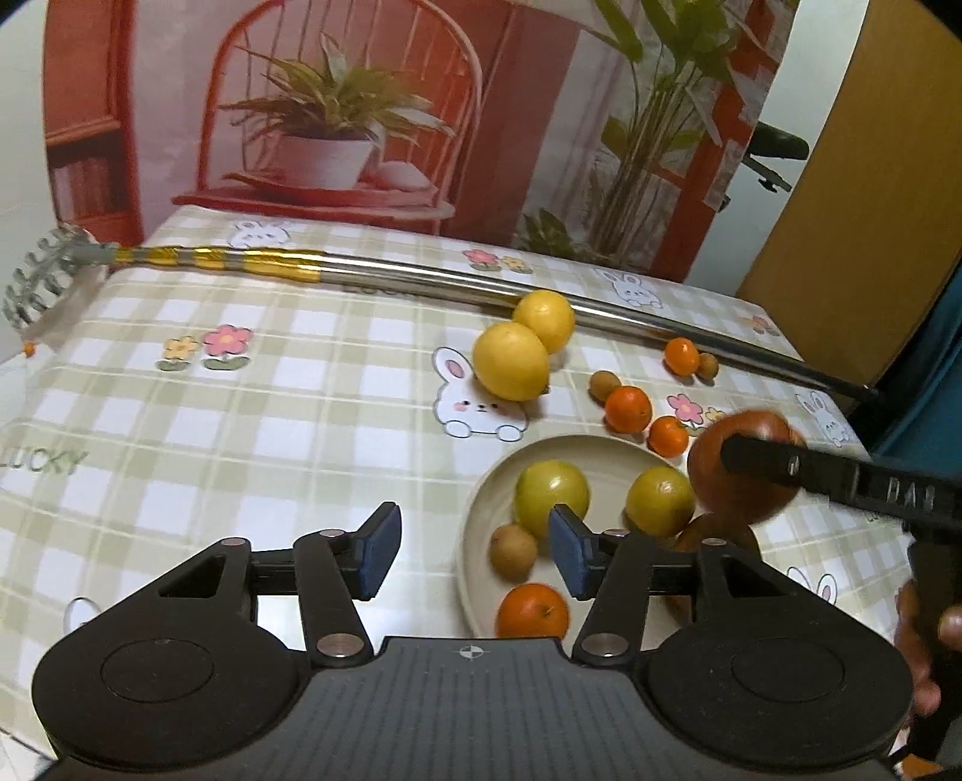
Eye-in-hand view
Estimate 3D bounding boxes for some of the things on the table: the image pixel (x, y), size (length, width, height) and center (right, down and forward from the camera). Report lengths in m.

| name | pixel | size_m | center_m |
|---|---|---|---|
| yellow round fruit | [543, 485] | [0.041, 0.036, 0.048] | [0.037, 0.071, 0.256] |

